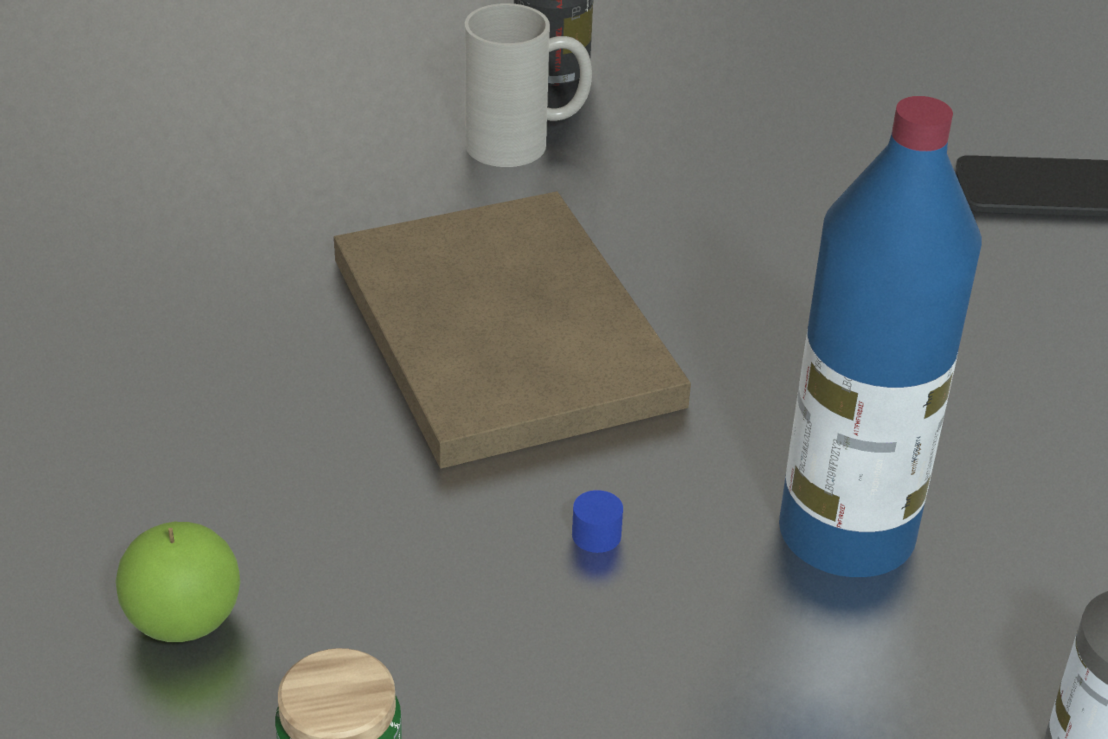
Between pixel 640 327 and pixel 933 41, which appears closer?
pixel 640 327

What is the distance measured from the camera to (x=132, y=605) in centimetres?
103.3

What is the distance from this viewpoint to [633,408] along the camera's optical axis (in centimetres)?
122.3

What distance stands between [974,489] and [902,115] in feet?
1.083

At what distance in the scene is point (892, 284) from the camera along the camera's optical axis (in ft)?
3.214

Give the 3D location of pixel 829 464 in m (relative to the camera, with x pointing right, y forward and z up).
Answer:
(0.164, 1.075, -0.056)

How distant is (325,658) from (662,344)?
0.436 meters

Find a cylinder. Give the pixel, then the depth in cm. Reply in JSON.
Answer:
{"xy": [597, 521], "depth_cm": 112.1}

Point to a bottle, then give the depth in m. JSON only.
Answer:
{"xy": [880, 352], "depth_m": 1.010}

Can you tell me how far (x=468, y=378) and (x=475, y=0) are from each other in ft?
1.896

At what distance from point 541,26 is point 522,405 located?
0.379 metres

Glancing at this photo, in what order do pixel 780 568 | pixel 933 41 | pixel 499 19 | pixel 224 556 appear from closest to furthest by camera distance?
1. pixel 224 556
2. pixel 780 568
3. pixel 499 19
4. pixel 933 41

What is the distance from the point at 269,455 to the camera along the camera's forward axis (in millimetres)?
1195

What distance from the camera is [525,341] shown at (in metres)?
1.257

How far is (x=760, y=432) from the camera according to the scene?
1227 mm

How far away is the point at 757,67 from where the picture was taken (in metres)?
1.602

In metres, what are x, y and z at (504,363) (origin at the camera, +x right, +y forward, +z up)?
(-0.034, 1.238, 0.004)

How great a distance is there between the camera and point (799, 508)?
1.116 m

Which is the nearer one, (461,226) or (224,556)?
(224,556)
